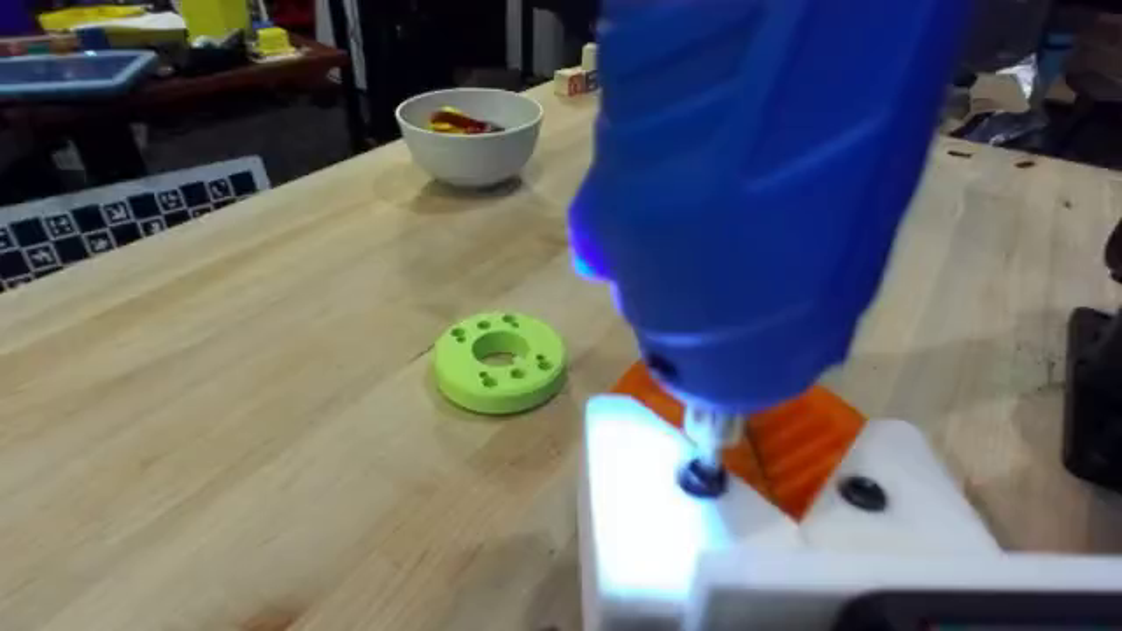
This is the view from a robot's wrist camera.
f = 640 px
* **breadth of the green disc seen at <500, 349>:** 0.085 metres
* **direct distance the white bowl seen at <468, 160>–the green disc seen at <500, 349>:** 0.252 metres
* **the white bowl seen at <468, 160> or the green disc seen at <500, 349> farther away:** The white bowl
